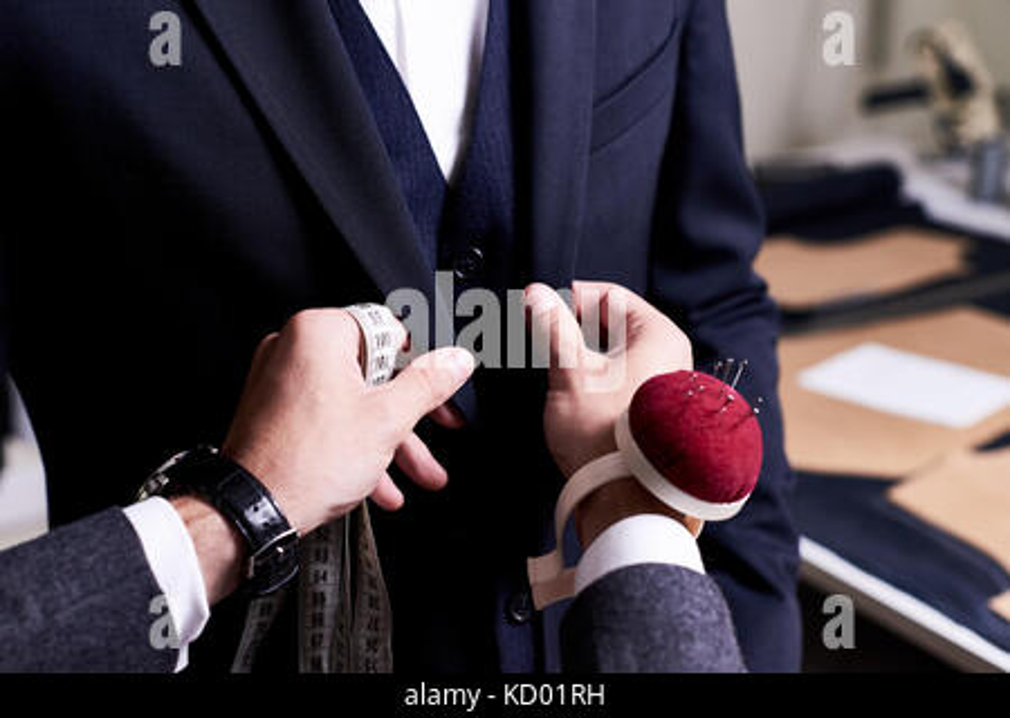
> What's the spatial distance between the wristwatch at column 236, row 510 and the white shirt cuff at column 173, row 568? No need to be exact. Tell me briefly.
0.05 m
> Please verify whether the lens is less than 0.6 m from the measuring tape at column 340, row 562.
no
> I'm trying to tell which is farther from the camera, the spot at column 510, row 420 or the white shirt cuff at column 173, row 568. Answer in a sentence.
The spot at column 510, row 420 is further away.
